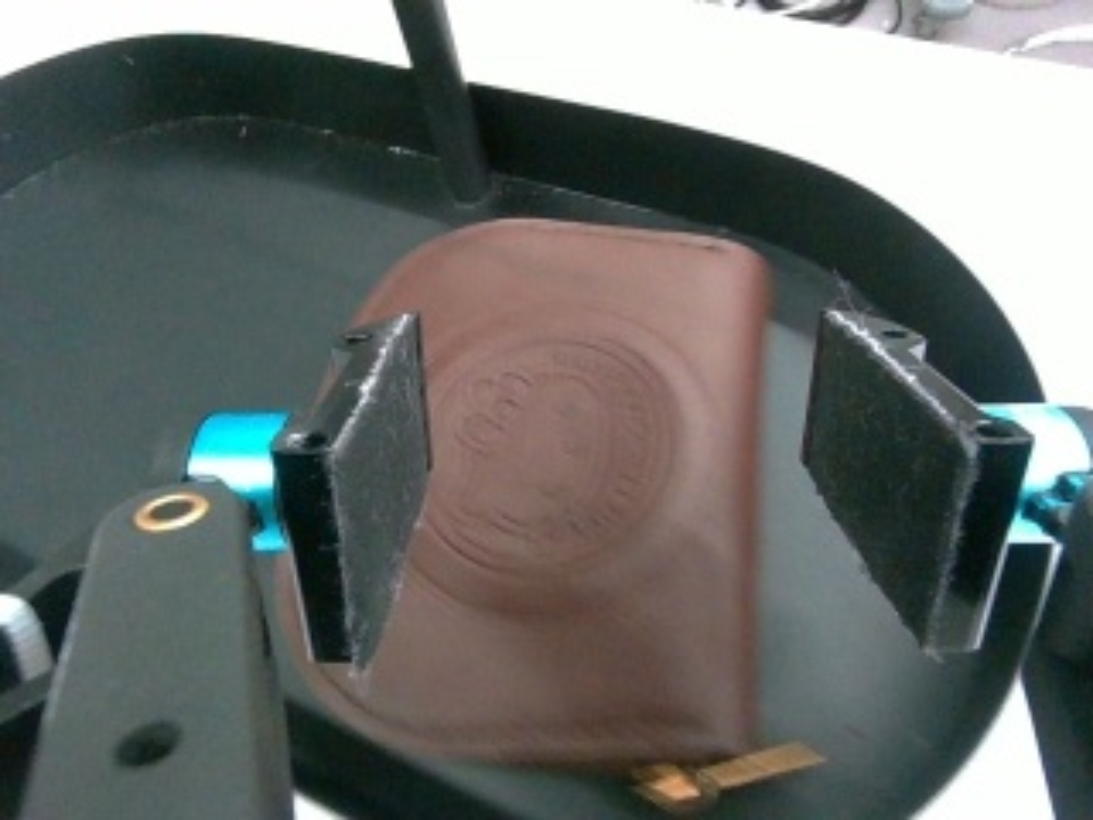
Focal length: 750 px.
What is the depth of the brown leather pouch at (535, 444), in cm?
15.5
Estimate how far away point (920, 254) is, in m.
0.15
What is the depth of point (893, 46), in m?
0.25
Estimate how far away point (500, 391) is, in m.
0.15
